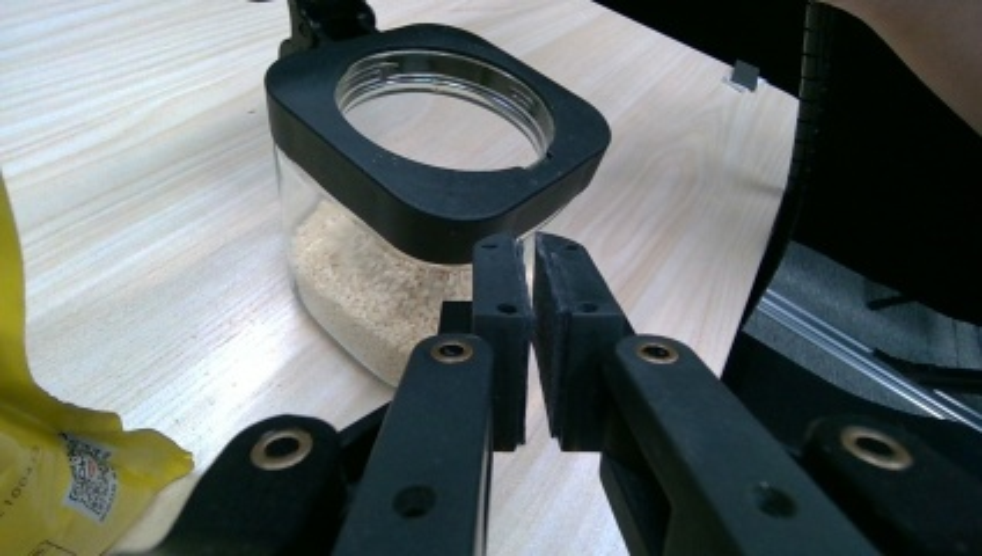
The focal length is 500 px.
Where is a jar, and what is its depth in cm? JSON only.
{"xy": [390, 214], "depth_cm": 10.6}
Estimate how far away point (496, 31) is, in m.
0.362
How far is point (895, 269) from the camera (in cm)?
115.9
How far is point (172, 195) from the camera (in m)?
0.198
